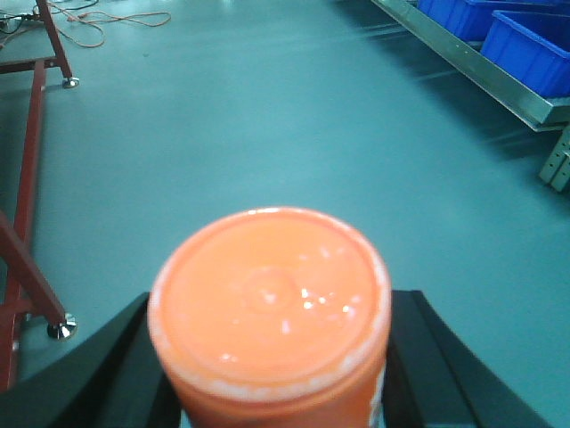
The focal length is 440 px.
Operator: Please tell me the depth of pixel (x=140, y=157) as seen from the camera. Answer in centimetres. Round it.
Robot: approx. 176 centimetres
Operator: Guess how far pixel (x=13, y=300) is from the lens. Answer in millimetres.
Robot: approx. 1124 millimetres
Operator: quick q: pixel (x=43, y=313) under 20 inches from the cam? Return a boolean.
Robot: false
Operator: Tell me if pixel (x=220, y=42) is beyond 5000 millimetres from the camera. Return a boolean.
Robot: false
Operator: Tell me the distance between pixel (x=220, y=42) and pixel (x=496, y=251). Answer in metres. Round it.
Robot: approx. 1.76 metres
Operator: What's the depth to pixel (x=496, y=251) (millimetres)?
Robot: approx. 1488 millimetres
